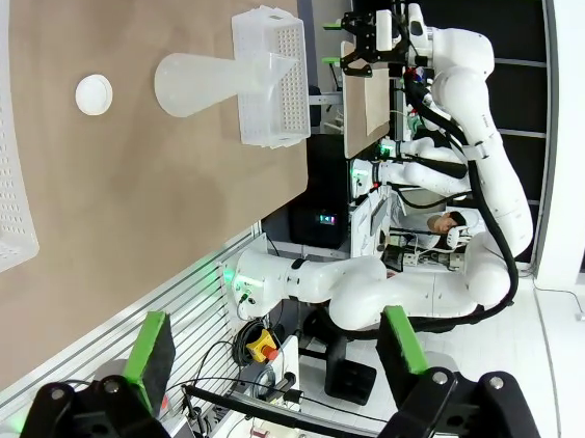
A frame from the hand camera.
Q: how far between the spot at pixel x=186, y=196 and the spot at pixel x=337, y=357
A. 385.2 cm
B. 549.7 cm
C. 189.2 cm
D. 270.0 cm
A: D
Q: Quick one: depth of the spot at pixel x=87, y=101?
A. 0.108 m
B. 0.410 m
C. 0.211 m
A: B
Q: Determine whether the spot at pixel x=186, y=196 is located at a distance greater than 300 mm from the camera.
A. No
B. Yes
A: B
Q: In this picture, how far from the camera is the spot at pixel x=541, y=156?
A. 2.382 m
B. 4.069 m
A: B
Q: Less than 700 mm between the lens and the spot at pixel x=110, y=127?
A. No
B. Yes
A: B
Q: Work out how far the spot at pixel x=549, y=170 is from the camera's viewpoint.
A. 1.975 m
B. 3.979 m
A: B
